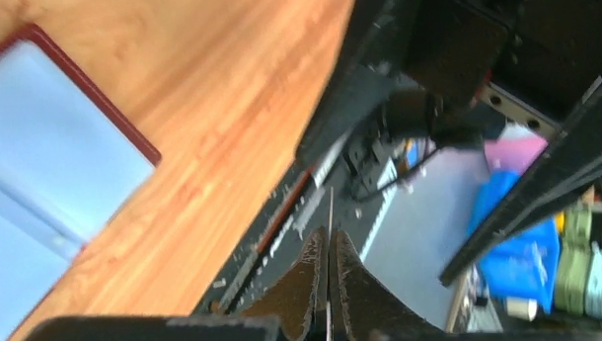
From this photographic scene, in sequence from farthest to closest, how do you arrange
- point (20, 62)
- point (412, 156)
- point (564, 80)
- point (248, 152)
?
point (412, 156) > point (248, 152) > point (20, 62) > point (564, 80)

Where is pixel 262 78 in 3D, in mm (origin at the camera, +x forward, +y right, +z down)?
(370, -32, -78)

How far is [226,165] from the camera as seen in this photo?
34.1 centimetres

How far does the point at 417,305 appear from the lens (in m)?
0.59

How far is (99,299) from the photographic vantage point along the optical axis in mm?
266

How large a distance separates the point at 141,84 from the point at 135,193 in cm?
7.1

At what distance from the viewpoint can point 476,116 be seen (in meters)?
0.41

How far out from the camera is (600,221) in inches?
150.10

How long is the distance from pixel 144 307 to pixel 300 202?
17.0 centimetres

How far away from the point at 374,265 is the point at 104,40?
0.37 metres

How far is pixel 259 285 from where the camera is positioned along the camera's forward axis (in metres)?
0.37

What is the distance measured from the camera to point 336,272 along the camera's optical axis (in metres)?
0.10

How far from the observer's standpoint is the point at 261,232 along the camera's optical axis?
37.4 centimetres

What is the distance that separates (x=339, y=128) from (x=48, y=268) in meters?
0.18

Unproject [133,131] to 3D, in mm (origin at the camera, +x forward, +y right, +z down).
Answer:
(279, -105, -24)

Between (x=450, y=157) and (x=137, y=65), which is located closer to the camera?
(x=137, y=65)

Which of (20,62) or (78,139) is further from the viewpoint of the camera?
(78,139)

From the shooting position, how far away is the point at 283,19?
39.1cm

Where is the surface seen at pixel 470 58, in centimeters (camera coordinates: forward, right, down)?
(17.8, 7.2, -4.7)

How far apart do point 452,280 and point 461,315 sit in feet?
2.08

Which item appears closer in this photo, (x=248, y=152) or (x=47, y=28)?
(x=47, y=28)

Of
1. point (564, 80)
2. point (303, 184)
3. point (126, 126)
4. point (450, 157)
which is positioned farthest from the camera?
point (450, 157)

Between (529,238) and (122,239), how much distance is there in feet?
2.65
